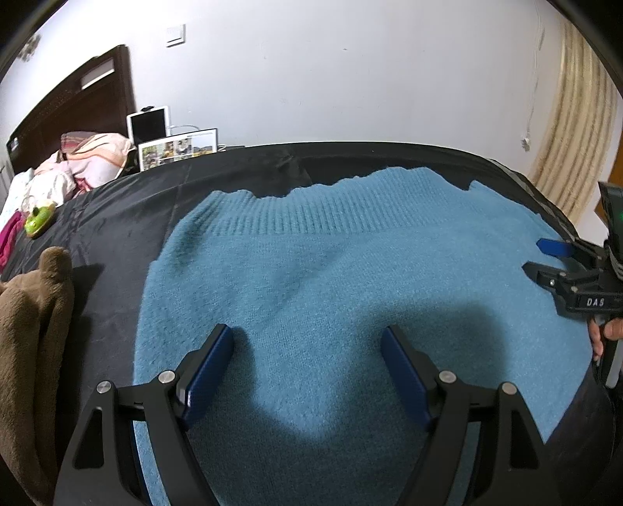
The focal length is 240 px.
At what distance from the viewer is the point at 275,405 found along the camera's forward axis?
0.307 ft

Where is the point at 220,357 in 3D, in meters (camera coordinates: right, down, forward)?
(-0.037, 0.039, 0.096)

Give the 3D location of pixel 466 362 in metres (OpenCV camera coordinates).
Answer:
(0.090, 0.053, 0.105)

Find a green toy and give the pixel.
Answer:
(39, 219)

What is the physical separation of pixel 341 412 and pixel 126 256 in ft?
0.738

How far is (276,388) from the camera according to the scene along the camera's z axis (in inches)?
3.88

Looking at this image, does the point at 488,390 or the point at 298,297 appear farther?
the point at 298,297

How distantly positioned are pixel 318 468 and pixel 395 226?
17.8 centimetres

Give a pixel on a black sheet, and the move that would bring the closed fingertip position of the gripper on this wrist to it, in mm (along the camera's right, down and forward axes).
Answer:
(116, 217), offset (-239, -98, 100)

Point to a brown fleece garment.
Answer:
(27, 331)

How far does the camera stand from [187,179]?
0.927 ft

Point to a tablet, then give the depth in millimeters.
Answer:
[150,124], 621 millimeters

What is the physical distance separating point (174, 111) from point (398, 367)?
1.122m

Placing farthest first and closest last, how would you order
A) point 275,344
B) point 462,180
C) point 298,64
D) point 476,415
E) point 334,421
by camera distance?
point 298,64 → point 462,180 → point 275,344 → point 334,421 → point 476,415

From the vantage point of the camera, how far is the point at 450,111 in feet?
2.306

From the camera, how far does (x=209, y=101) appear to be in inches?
28.74

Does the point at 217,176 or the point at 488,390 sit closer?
the point at 488,390

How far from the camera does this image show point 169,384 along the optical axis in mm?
67

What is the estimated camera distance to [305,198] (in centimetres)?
20.7

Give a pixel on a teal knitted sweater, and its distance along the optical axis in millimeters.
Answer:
(331,280), 142 millimeters

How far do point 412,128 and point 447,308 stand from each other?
0.952m

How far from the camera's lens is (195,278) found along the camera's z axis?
0.442ft
